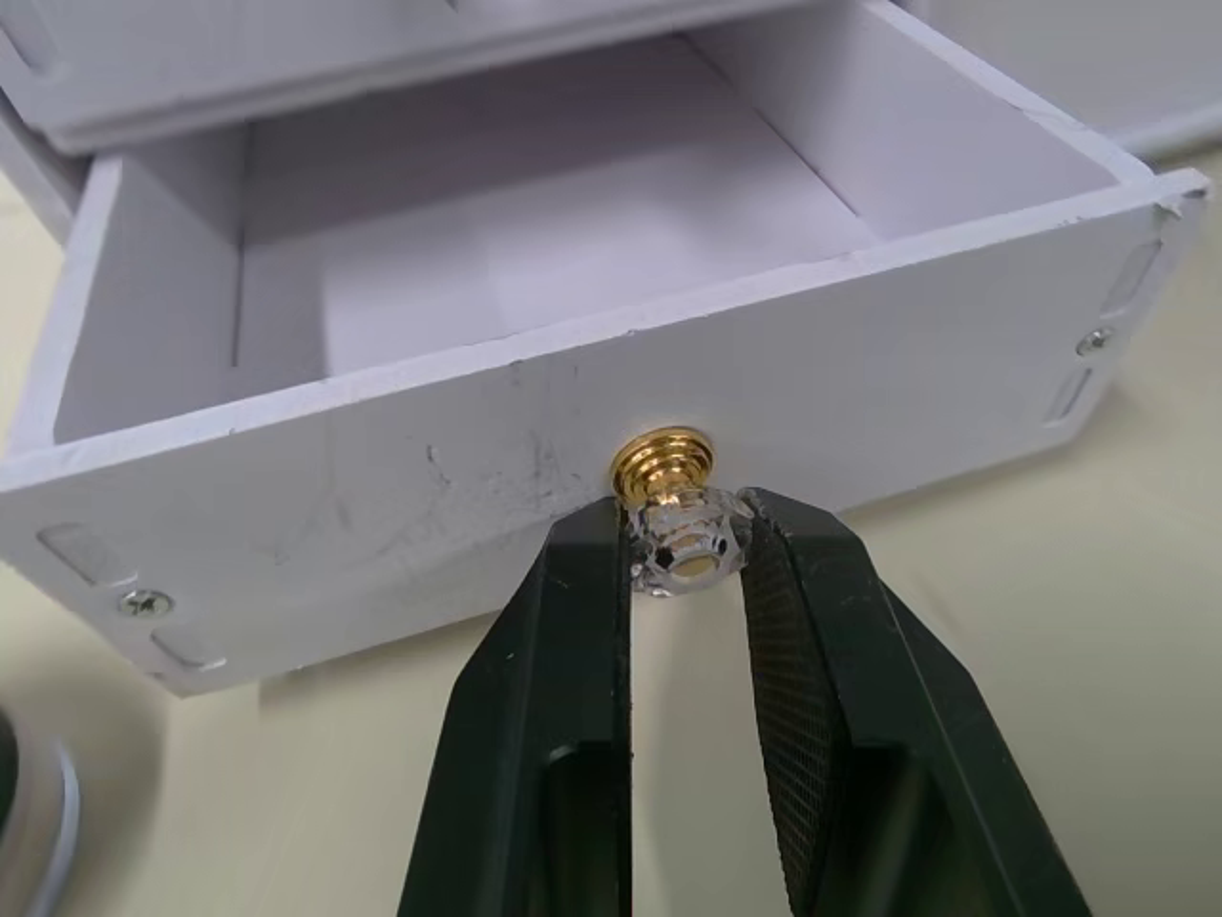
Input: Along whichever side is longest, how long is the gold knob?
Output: 1.3 cm
